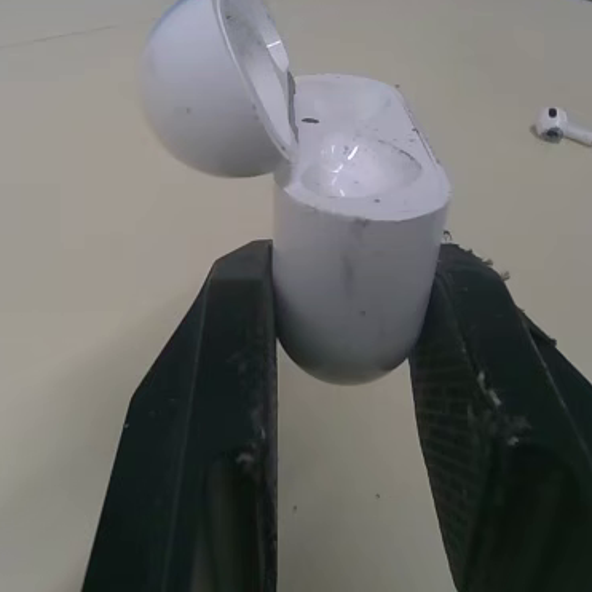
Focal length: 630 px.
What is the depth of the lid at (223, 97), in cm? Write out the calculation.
Real span ≈ 2.1 cm
Edge pixels: (178, 3), (259, 173)
Span in pixels = √((259 - 178)² + (173 - 3)²) = 188 px
Depth = focal length · real span / span in pixels = 630 · 2.1 / 188 = 7.0 cm
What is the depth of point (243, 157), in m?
0.072
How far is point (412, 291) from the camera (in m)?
0.073
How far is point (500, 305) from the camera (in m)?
0.071
